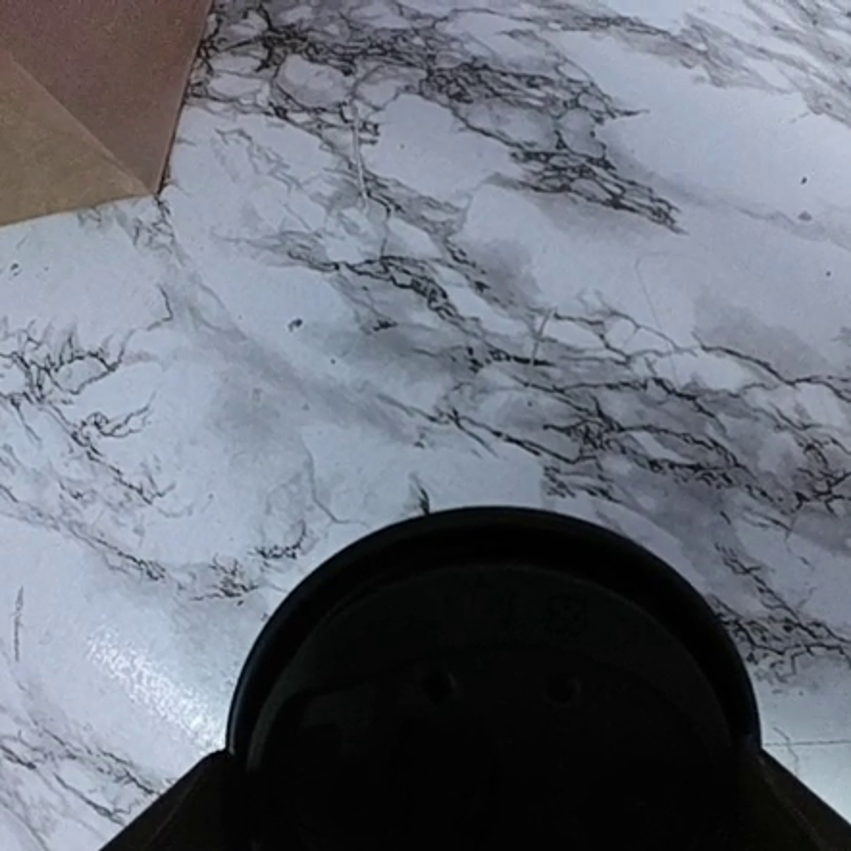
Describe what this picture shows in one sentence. A white surface with grey and black marble veining is seen from above, with a dark rounded object at the bottom and the corner of a brownish object at the top left.
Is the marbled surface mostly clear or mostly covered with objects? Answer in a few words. Mostly clear
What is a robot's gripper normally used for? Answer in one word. Grasping
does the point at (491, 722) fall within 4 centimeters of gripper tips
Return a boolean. true
